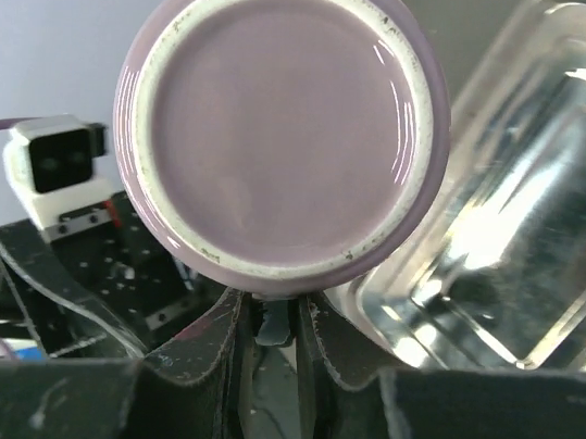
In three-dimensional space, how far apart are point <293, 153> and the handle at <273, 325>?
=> 5.2 cm
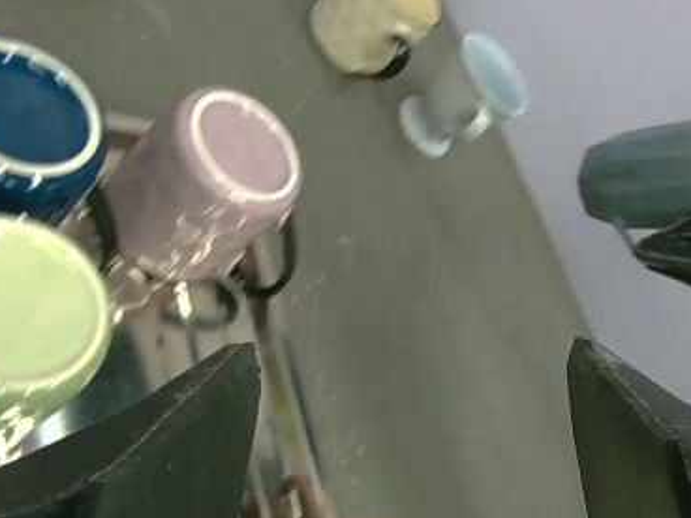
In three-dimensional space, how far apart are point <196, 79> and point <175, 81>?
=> 1.8 cm
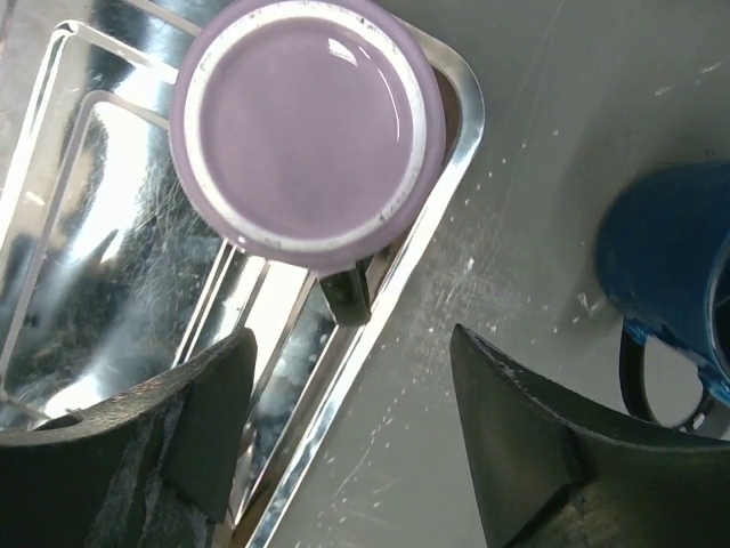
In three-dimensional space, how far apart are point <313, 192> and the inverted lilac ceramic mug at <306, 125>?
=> 1.9 cm
